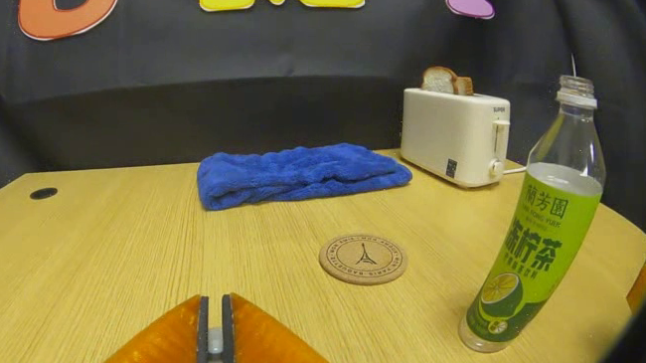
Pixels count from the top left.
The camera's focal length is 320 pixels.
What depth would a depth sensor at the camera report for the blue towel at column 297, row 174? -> The blue towel at column 297, row 174 lies at roughly 17.0 inches from the camera.
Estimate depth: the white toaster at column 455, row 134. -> In this image, the depth of the white toaster at column 455, row 134 is roughly 17.9 inches.
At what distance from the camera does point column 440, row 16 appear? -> Looking through the camera, point column 440, row 16 is about 22.8 inches away.
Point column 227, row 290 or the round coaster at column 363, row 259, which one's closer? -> Between the round coaster at column 363, row 259 and point column 227, row 290, the one closer to the camera is point column 227, row 290.
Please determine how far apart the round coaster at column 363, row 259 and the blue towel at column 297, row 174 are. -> Between the round coaster at column 363, row 259 and the blue towel at column 297, row 174, the distance is 7.2 inches.
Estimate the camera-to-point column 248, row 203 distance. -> From where the picture was taken, point column 248, row 203 is about 16.2 inches away.
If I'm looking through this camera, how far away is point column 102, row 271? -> The distance between the lens and point column 102, row 271 is 9.1 inches.
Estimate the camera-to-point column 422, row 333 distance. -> From the lens, point column 422, row 333 is about 7.9 inches away.
